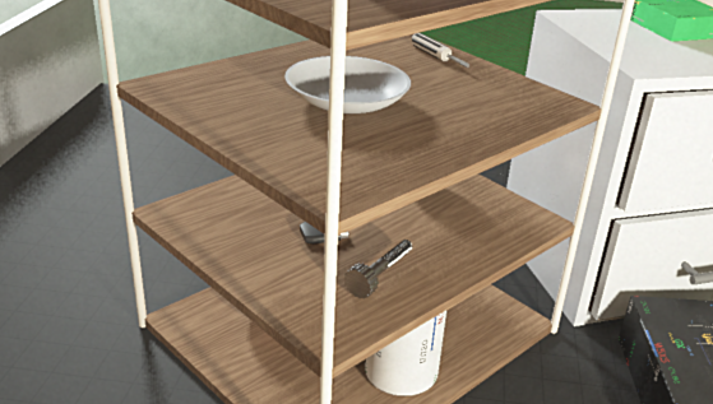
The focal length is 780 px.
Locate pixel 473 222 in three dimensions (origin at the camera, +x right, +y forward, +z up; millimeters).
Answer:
(121, 795, -21)

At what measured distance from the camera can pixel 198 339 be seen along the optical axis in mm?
823

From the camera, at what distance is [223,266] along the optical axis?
710mm

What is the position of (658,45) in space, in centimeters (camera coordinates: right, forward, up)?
(32.8, 82.2, 17.1)

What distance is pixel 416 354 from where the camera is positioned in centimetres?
73.1

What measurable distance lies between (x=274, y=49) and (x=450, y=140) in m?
0.25

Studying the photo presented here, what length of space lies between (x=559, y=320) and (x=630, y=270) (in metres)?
0.10

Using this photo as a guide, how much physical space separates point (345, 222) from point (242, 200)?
29.3cm

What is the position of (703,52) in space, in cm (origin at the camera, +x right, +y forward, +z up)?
(37.3, 81.0, 16.1)

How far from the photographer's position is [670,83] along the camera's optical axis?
2.427 feet

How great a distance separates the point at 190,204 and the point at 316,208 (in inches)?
11.29

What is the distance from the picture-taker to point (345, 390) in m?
0.77

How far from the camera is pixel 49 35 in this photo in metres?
1.22

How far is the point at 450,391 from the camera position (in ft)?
2.52

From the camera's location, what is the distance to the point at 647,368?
2.514 ft

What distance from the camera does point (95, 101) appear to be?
134.2 centimetres
